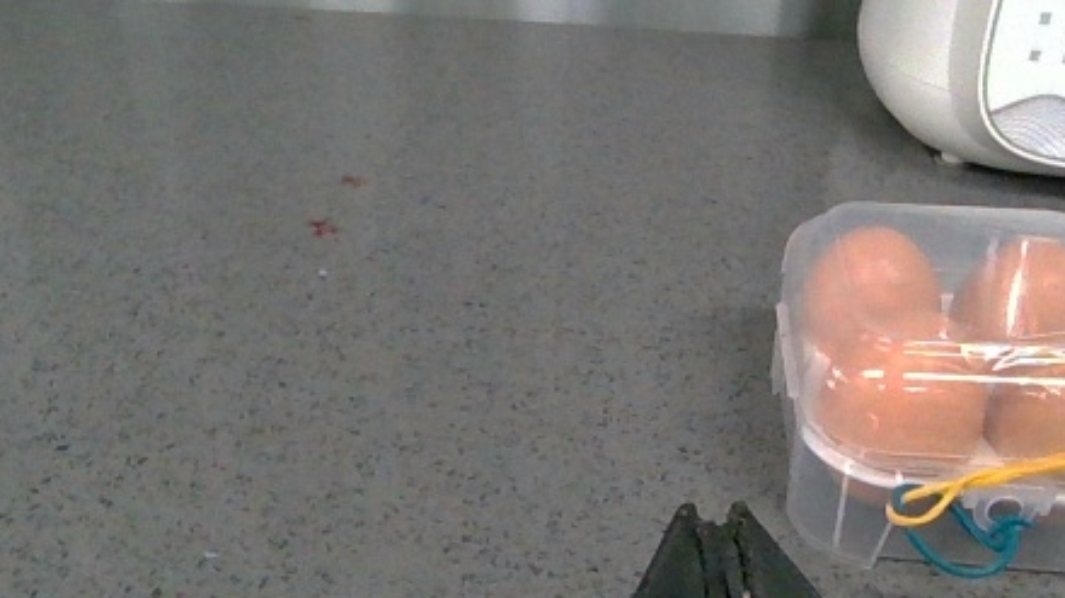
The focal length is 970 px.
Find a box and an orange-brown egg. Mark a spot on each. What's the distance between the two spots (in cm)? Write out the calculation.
Box: pixel (981, 352), depth: about 23.0 cm
Orange-brown egg: pixel (906, 393), depth: about 23.1 cm
Offset in the image plane: about 2.0 cm
Depth offset = 23.1 - 23.0 = 0.1 cm
Total distance = sqrt(offset in the image plane^2 + depth offset^2) = sqrt(2.0^2 + 0.1^2) = 2.0 cm
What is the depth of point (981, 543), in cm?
24.6
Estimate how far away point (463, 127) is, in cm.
51.5
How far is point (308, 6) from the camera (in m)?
0.698
